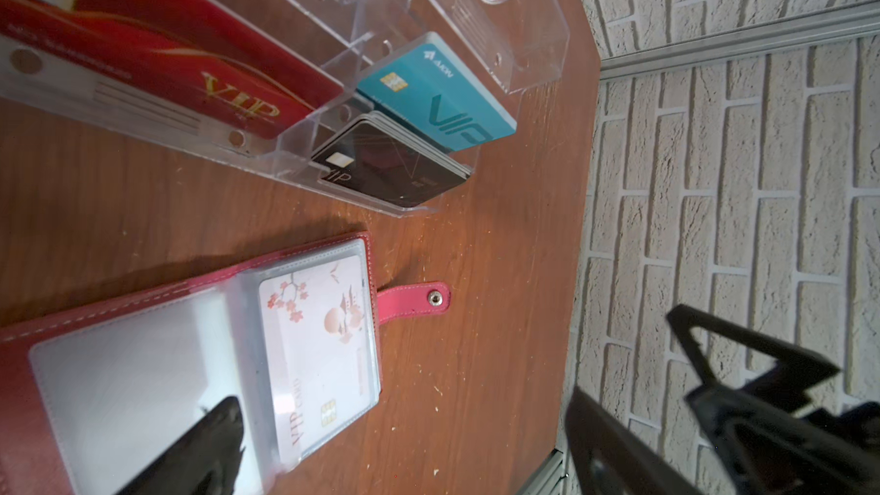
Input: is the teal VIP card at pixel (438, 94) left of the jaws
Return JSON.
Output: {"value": false}
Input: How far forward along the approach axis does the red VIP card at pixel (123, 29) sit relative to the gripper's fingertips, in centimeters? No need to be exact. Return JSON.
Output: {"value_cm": 4}
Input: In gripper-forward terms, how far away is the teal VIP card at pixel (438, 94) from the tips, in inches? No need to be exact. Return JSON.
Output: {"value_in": 4}
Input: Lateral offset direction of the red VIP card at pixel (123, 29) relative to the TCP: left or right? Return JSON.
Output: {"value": "left"}
